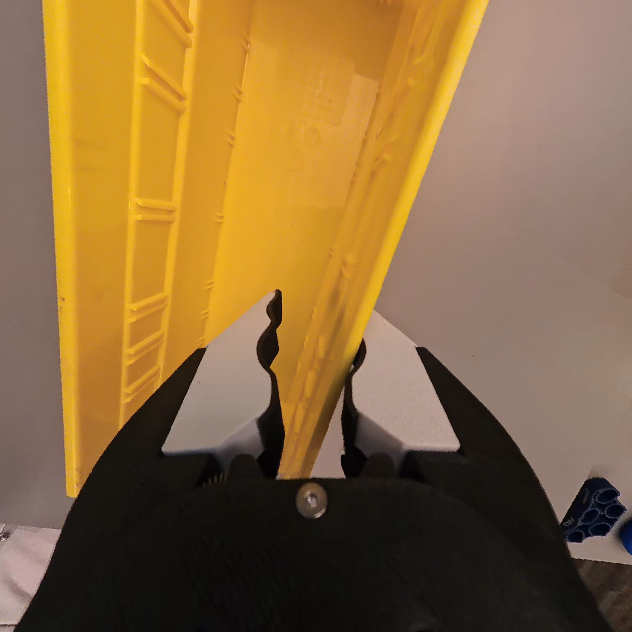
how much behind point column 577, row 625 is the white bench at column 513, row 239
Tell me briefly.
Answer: Close to 13.8 centimeters.
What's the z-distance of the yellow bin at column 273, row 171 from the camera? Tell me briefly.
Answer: Estimated at 16.5 centimeters.
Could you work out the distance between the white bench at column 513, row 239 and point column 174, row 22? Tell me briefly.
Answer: Roughly 21.0 centimeters.
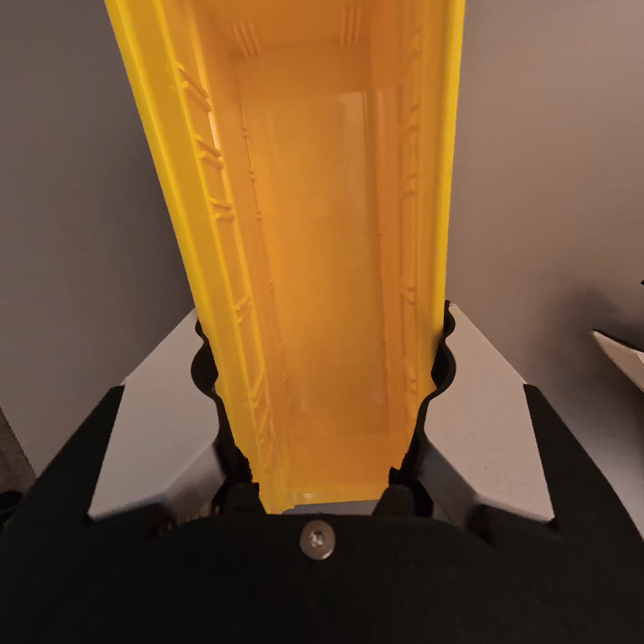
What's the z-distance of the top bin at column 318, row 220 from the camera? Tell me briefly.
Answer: Estimated at 19.4 centimeters.
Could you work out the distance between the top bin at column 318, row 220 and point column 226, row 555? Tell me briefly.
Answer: Roughly 17.8 centimeters.
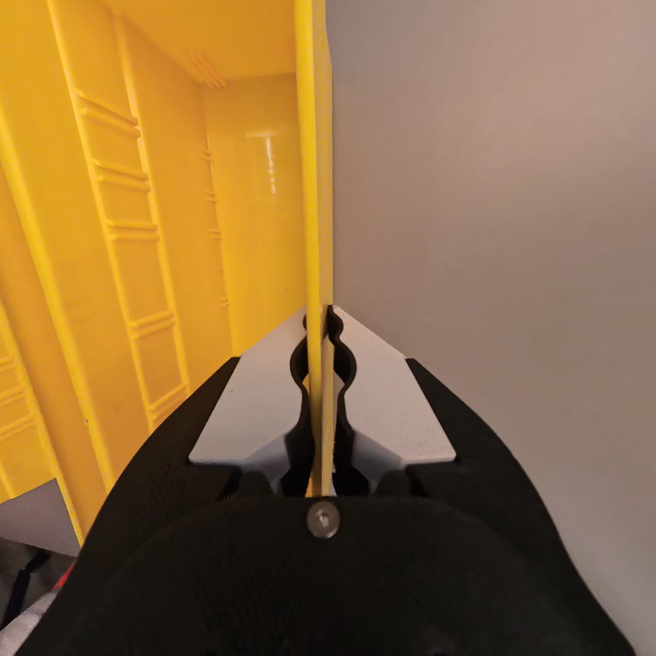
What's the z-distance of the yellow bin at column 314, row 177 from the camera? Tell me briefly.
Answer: Estimated at 8.1 centimeters.
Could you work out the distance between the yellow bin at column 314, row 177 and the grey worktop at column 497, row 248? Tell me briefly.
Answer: Roughly 13.2 centimeters.
